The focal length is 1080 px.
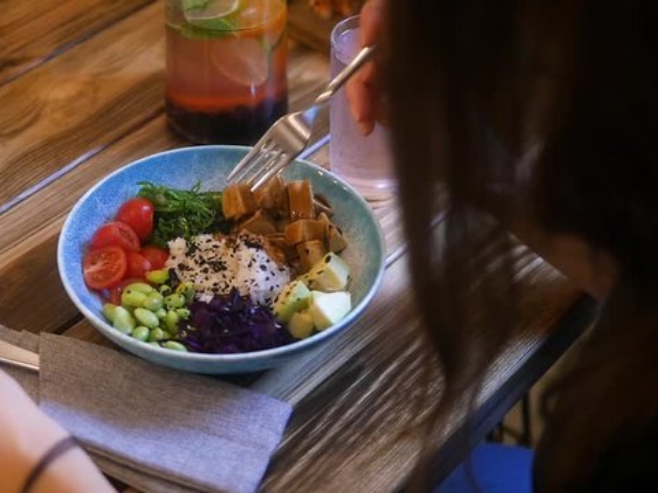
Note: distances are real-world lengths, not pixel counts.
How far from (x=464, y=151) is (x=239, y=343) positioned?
24 cm

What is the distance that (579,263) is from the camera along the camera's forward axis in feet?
2.91

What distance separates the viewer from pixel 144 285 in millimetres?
877

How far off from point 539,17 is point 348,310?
0.32 m

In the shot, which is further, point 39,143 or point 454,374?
point 39,143

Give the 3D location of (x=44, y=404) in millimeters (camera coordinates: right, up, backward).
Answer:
(-213, -118, -801)

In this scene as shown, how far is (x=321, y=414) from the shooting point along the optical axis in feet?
2.71

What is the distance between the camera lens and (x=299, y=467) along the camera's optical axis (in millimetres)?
785

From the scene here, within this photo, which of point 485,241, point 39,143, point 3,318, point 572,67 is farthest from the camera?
point 39,143

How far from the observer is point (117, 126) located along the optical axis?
3.62ft

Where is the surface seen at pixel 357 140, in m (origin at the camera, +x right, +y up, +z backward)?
(0.03, 0.10, -1.02)

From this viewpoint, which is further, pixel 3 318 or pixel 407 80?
pixel 3 318

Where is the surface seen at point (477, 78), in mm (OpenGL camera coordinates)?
(92, 104, -670)

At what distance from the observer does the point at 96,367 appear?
0.83 m

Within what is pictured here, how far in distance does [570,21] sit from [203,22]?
1.56 feet

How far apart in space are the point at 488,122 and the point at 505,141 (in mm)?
18

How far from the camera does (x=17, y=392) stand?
0.77 metres

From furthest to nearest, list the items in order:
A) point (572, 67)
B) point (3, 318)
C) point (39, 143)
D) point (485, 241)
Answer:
point (39, 143) > point (3, 318) > point (485, 241) > point (572, 67)

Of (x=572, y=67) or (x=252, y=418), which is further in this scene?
(x=252, y=418)

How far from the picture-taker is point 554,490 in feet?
2.46

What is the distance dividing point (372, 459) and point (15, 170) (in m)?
0.48

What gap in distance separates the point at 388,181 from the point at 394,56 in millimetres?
370

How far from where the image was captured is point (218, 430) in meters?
0.79
